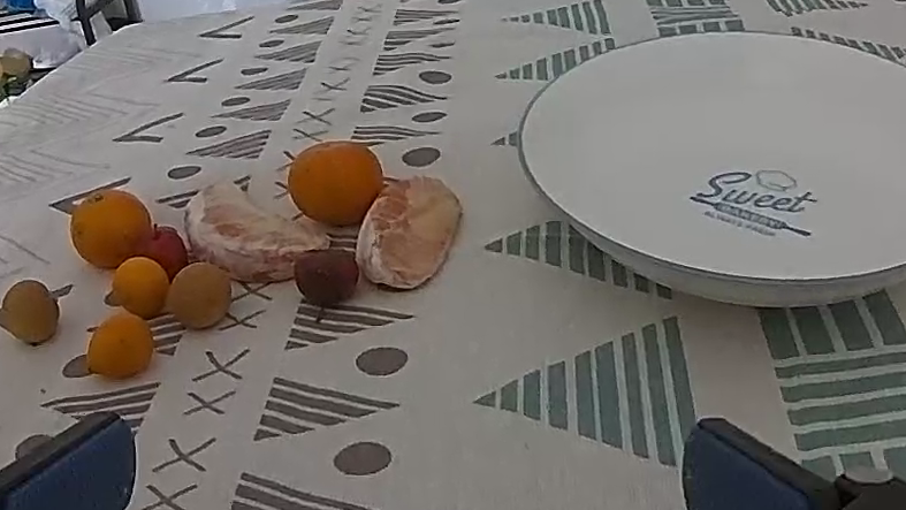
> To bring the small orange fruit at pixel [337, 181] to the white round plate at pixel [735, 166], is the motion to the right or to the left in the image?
right
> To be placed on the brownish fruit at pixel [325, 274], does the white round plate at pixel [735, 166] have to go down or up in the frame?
down
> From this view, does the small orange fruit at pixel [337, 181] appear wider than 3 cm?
yes
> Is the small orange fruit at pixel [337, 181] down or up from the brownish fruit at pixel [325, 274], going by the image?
up
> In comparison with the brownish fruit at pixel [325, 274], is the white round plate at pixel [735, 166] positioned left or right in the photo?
right
